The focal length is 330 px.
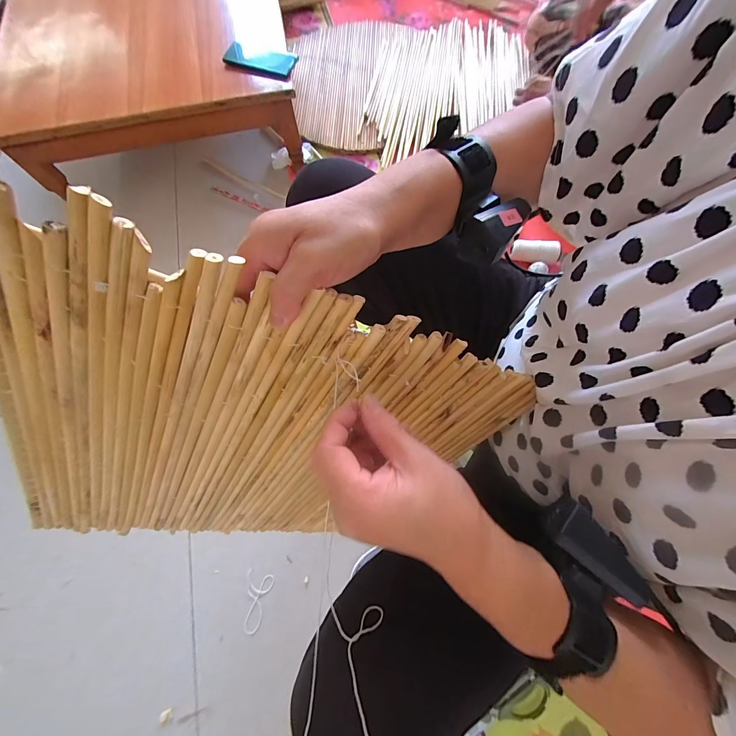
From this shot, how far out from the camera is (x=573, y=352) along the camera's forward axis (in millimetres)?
289

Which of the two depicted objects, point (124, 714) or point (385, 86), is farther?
point (385, 86)

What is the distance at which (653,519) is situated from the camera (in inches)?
8.61

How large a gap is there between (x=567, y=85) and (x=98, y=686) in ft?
3.596

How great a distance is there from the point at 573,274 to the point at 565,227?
0.269 ft

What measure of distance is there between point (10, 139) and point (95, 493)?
2.789 feet

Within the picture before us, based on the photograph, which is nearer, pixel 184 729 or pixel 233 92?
pixel 184 729

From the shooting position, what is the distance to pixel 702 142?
0.603ft

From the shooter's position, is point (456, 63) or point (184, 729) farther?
point (456, 63)

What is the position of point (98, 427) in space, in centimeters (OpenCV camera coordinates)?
(-23.7, 5.2, 29.2)

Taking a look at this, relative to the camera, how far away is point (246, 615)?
0.644m

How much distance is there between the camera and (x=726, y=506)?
6.97 inches

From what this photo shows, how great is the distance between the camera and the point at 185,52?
74.1cm

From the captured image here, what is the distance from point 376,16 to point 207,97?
976mm

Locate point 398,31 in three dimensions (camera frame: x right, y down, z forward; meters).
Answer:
(0.108, -1.188, 1.173)

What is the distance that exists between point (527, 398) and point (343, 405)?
0.204 metres

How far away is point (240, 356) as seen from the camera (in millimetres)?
249

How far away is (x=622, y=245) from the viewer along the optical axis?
0.739ft

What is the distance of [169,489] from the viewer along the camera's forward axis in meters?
0.390

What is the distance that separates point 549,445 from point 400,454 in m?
0.175

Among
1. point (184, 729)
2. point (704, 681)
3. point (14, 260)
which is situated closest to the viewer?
point (14, 260)

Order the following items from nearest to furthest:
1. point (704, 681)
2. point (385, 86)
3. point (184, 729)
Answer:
point (704, 681) < point (184, 729) < point (385, 86)

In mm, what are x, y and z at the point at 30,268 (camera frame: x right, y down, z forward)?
(-187, -55, 184)
